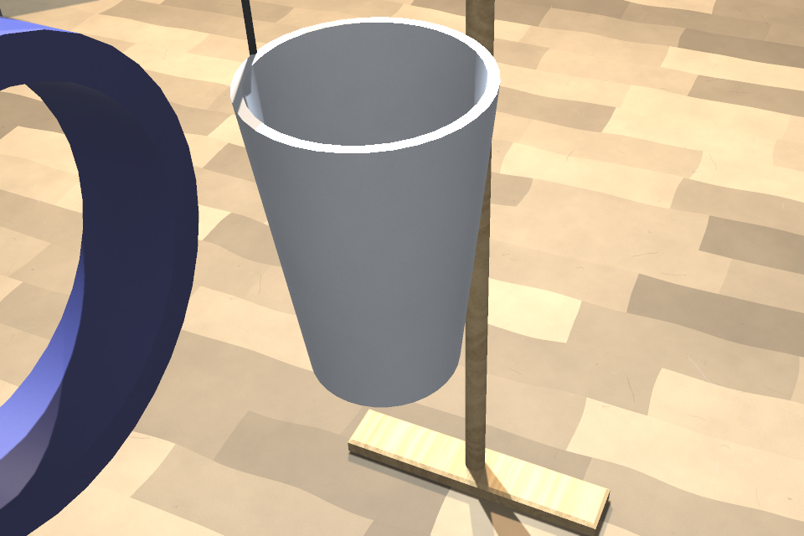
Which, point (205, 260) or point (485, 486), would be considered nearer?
point (485, 486)

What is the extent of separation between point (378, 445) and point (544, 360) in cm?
14.0

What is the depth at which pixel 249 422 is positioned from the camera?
2.098 ft

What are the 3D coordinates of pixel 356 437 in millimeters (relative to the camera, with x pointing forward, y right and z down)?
(611, -29, 107)

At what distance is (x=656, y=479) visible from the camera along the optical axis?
1.940ft

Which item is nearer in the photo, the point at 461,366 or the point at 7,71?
the point at 7,71

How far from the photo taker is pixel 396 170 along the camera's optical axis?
219 millimetres

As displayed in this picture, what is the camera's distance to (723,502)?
57.6cm

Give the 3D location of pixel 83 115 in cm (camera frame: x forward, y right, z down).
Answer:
(18.6, -6.1, -2.9)

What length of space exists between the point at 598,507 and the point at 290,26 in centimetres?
69.5

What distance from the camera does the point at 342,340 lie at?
265 mm

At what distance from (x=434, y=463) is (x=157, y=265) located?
1.364 ft

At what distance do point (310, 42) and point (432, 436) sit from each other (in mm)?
387

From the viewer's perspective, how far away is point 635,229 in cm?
77.7

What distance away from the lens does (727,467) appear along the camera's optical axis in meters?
0.596

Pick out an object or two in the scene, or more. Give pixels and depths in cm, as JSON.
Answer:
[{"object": "cup", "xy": [373, 205], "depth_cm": 22.6}]

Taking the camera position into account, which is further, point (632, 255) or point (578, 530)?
point (632, 255)

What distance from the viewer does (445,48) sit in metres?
0.258
